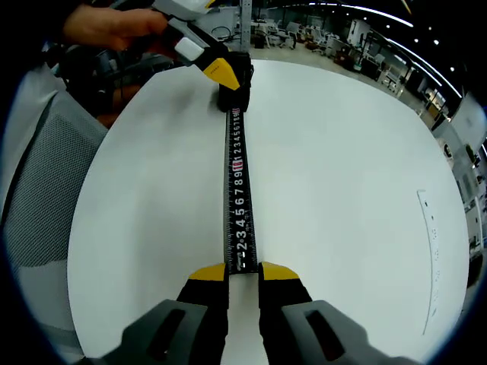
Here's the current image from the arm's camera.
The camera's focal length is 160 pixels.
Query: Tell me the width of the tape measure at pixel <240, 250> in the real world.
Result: My estimate is 24 millimetres.
